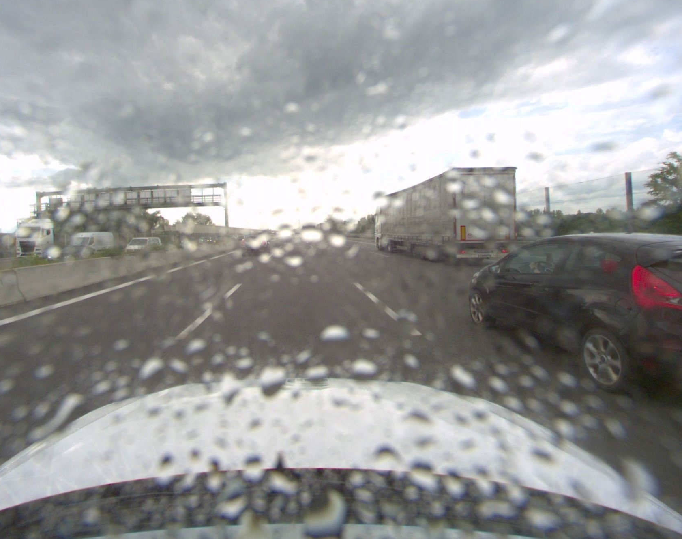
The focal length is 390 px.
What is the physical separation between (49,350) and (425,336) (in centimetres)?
521

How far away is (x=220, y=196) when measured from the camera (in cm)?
4850

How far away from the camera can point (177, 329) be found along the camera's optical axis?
621 cm

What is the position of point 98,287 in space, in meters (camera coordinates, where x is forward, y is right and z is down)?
(11.04, -7.26, 0.54)

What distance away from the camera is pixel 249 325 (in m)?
6.48

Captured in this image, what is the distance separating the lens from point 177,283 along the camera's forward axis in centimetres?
1203

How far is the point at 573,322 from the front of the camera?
4499 millimetres

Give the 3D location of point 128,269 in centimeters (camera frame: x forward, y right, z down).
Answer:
(1458, -834, 1)

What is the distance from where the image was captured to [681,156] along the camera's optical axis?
34.8m

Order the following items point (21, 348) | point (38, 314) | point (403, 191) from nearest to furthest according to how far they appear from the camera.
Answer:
point (21, 348)
point (38, 314)
point (403, 191)

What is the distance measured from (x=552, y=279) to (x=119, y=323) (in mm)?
6517

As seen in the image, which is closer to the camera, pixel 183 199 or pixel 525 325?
pixel 525 325

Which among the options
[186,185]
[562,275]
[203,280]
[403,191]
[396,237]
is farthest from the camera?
[186,185]

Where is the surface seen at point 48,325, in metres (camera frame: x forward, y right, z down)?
(6.38, -5.10, 0.98)

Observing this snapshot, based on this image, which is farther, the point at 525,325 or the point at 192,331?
the point at 192,331

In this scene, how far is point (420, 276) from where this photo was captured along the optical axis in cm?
1350

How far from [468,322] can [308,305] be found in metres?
3.07

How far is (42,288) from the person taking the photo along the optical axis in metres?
9.35

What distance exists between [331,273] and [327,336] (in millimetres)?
8782

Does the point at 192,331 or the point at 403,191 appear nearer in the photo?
the point at 192,331

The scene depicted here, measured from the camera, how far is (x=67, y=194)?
4712 centimetres

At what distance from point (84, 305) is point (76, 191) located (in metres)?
49.8

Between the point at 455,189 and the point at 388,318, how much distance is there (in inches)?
422
